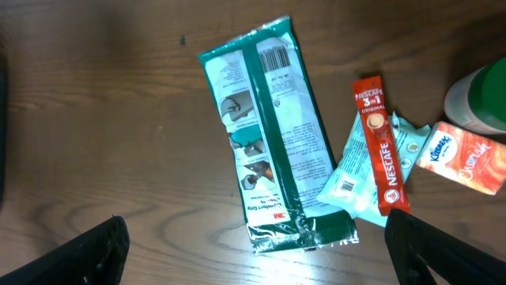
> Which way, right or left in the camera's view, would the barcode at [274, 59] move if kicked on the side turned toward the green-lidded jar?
left
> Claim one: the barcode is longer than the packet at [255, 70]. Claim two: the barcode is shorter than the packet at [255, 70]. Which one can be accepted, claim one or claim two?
claim two
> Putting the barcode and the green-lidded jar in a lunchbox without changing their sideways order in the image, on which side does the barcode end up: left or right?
left
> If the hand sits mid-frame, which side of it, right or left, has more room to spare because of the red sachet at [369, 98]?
left
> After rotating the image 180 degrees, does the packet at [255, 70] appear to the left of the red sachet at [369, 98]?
no
